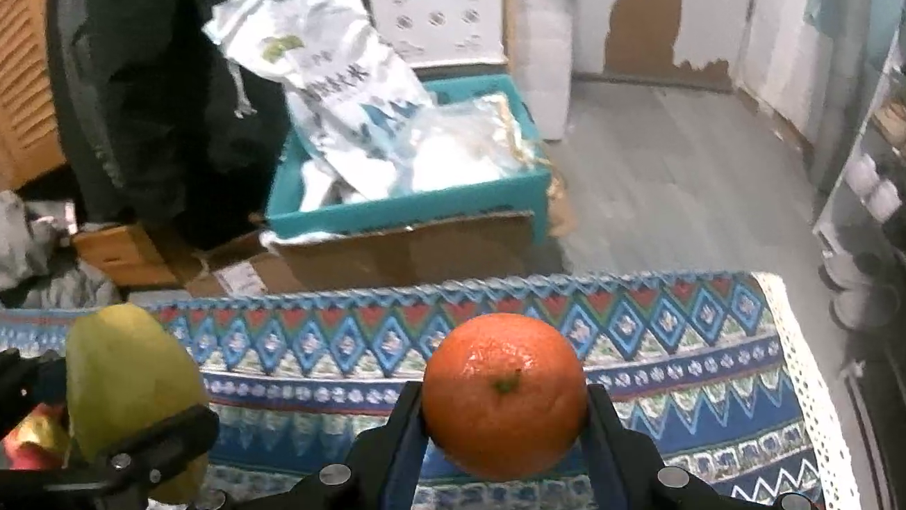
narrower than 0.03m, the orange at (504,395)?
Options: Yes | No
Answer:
No
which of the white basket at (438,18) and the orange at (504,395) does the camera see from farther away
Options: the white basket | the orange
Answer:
the white basket
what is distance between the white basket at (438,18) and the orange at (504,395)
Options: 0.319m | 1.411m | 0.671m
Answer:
0.671m
